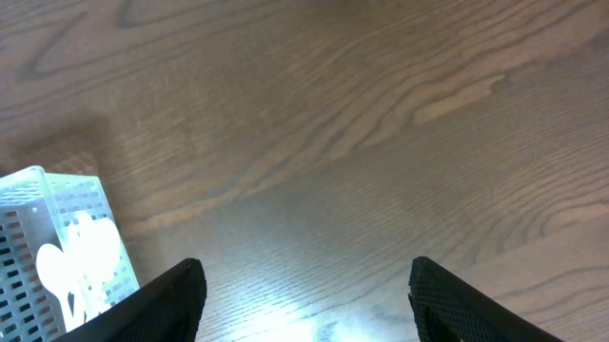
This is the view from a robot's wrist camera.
spatial distance the spot at pixel (418,28) to the spot at pixel (315,106) (cm): 15.3
distance camera to the spot at pixel (315,106) (cm): 36.8
estimated 3D distance, the spot at pixel (49,220) to the spot at pixel (207,127) (cm): 22.9
deeper object, the spot at pixel (446,295) vs the spot at pixel (418,28): spot at pixel (418,28)
lens-to-spot at pixel (385,171) distance (cm): 36.6
distance between the spot at pixel (385,171) and the spot at pixel (446,295) (cm): 30.2
distance camera to the spot at pixel (49,220) (cm): 37.7
